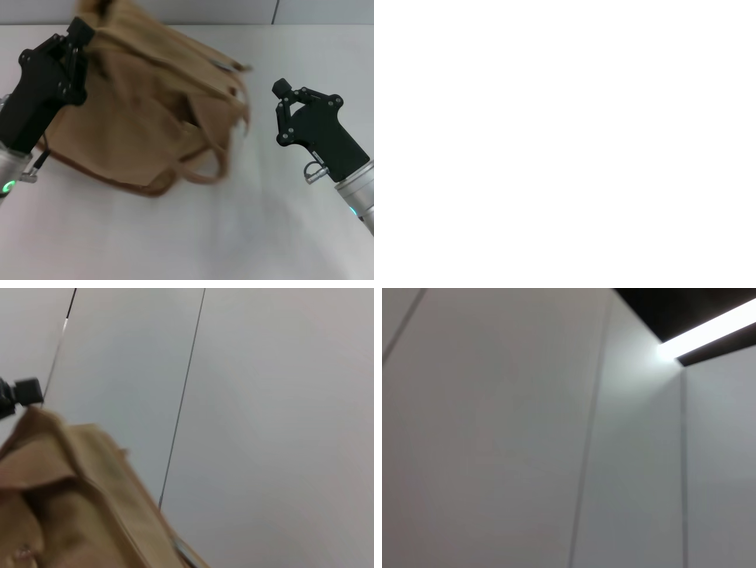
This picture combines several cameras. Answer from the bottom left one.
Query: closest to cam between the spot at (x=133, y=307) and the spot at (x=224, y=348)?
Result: The spot at (x=224, y=348)
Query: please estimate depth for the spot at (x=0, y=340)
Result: 78.8 cm
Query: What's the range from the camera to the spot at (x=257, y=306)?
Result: 64.2 cm
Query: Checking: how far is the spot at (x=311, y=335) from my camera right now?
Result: 56.9 cm
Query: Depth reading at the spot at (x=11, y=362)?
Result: 81.1 cm
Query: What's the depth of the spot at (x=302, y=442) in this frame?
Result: 52.6 cm
